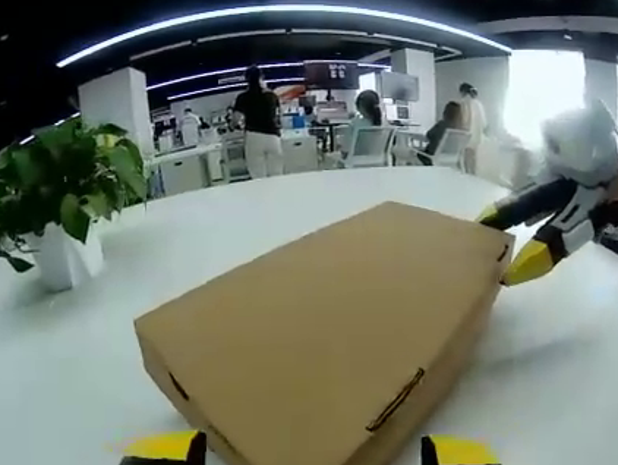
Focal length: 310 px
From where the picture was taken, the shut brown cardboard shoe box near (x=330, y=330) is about 142 mm away.
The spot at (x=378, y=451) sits 106 mm from the camera.
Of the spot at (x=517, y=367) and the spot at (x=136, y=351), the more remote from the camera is the spot at (x=136, y=351).
